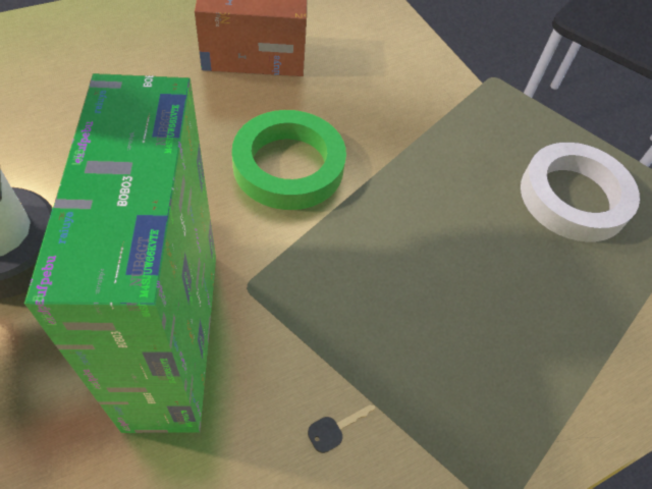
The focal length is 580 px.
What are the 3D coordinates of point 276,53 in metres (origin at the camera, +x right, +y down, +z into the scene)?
(-0.055, -0.214, 0.648)

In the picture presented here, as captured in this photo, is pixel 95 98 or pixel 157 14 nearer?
pixel 95 98

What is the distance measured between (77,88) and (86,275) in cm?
43.8

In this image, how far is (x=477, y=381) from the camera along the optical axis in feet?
1.58

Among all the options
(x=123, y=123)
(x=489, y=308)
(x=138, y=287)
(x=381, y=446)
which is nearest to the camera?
(x=138, y=287)

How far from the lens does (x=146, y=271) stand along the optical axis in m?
0.28

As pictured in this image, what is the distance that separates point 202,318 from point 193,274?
64 millimetres

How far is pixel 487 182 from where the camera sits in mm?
607

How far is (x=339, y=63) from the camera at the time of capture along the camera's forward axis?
0.69m

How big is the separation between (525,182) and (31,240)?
0.47 metres

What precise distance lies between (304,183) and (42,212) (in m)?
0.23

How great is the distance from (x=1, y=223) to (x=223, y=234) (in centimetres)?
18.3

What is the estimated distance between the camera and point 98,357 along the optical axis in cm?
31.7

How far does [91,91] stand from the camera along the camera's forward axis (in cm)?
34.2

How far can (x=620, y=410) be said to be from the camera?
47.9cm

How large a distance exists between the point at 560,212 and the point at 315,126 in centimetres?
25.9

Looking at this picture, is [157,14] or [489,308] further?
[157,14]

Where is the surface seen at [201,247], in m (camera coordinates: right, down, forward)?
(-0.092, 0.002, 0.424)

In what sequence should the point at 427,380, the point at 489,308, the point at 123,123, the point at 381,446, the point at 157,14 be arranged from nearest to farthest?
1. the point at 123,123
2. the point at 381,446
3. the point at 427,380
4. the point at 489,308
5. the point at 157,14

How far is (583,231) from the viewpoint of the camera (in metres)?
0.56

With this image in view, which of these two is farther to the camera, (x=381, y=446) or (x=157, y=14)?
(x=157, y=14)

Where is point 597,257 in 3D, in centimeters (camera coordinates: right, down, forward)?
(26.5, 1.2, 56.4)

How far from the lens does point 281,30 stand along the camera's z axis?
623 mm
